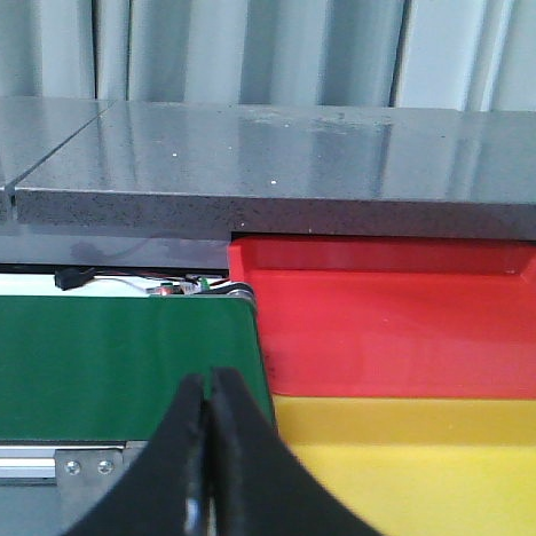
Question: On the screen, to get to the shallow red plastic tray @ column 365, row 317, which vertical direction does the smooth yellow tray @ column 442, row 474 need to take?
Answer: up

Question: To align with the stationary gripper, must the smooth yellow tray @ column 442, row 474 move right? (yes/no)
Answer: no

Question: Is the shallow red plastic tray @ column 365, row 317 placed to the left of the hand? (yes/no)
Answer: no

